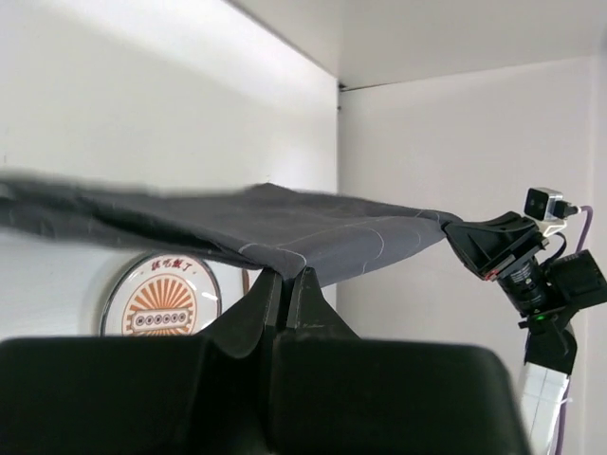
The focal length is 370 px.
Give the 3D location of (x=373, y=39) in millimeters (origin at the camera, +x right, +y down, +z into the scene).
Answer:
(142, -391, 754)

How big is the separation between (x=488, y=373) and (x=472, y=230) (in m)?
0.503

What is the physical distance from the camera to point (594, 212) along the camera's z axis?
757 millimetres

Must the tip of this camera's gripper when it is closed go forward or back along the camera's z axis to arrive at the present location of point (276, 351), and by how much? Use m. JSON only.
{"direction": "back", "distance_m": 0.109}

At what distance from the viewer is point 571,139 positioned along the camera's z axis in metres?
0.776

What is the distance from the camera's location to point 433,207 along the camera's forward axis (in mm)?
928

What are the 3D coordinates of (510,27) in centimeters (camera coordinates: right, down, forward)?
(38.3, -37.8, 68.2)

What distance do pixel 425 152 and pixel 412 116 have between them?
10.2cm

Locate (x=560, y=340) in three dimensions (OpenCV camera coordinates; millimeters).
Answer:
(350, 150, 502)

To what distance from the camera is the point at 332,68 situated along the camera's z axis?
0.911 m

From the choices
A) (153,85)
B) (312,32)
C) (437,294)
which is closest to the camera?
(153,85)

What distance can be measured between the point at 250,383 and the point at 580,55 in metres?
1.006

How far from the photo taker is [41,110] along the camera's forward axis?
396 millimetres

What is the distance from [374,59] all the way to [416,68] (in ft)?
0.369

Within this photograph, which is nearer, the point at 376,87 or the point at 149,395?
the point at 149,395

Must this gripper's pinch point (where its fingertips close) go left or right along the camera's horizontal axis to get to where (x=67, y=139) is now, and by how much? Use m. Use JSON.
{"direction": "left", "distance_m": 0.262}

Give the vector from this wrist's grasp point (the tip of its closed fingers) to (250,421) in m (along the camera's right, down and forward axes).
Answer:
(-0.003, 0.016, -0.086)

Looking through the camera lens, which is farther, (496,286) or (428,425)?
(496,286)

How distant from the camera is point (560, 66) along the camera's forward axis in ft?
2.582

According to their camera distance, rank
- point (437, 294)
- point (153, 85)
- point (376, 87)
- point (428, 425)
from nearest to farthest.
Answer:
point (428, 425) < point (153, 85) < point (437, 294) < point (376, 87)

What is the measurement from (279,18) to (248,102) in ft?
0.564

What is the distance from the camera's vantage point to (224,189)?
0.632 meters

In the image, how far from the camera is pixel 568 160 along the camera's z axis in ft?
2.558

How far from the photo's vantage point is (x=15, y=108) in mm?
377

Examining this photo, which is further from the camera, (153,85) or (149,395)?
(153,85)

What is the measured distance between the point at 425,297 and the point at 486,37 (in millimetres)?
592

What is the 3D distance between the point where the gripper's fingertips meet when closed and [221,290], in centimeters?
50.8
